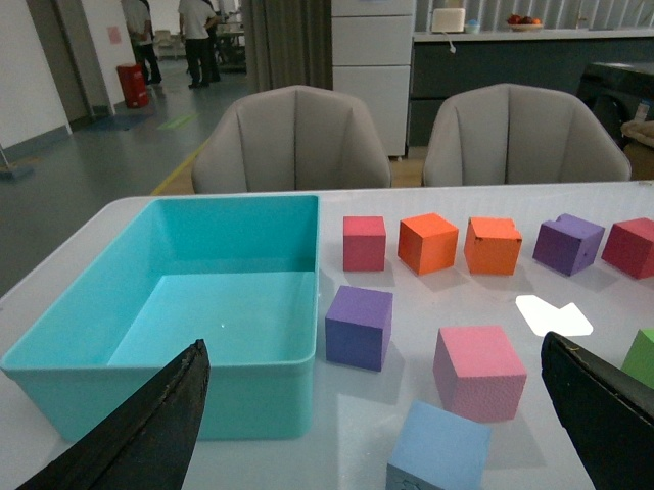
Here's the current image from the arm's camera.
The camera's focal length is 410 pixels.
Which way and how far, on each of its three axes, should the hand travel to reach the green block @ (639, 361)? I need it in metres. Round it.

right: 0.29, down: 0.21 and forward: 0.20

